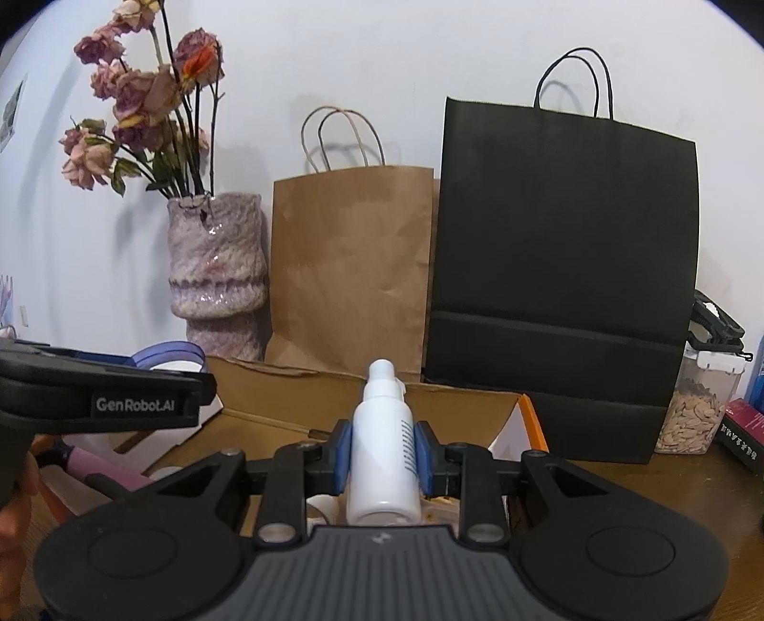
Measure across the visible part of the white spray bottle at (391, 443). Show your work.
Physical size ≈ 2.3 cm
Endpoints: (352, 443), (413, 443)
Size in pixels = 413 - 352 = 61 px
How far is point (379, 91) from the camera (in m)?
0.353
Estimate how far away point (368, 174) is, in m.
0.339
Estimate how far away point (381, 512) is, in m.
0.099
